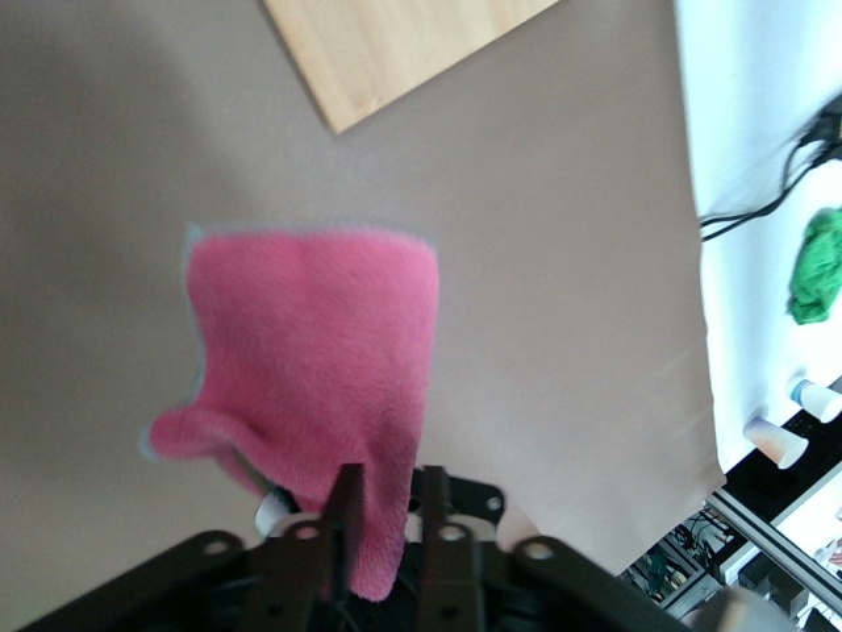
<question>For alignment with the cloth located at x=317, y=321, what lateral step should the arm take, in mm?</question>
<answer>For the cloth located at x=317, y=321: 24 millimetres left.</answer>
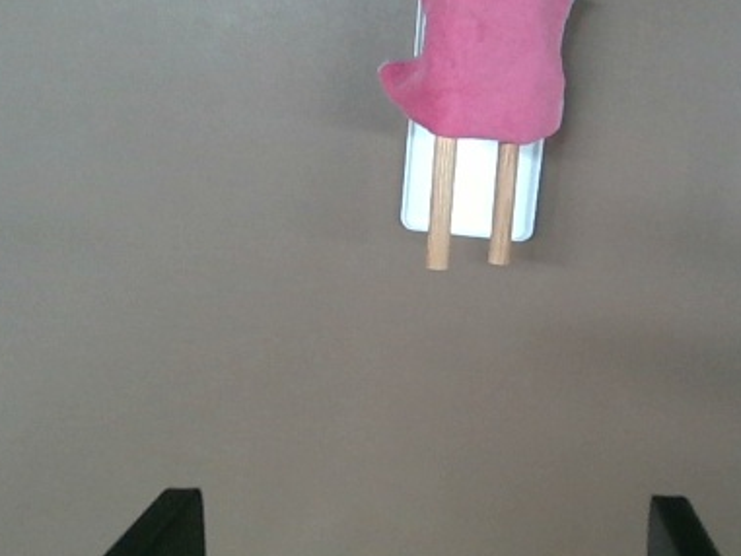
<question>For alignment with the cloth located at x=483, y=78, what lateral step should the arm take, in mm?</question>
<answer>For the cloth located at x=483, y=78: 15 millimetres right.</answer>
